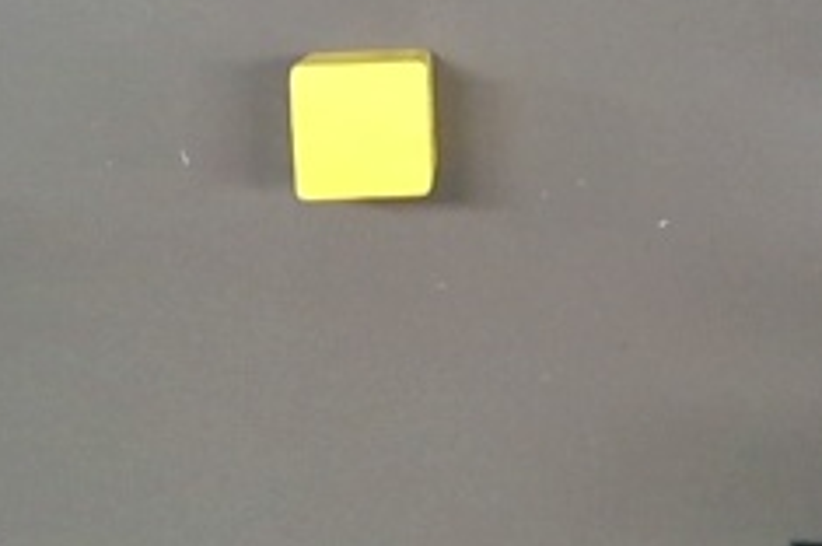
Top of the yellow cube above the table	50 millimeters.
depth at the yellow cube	487 millimeters.
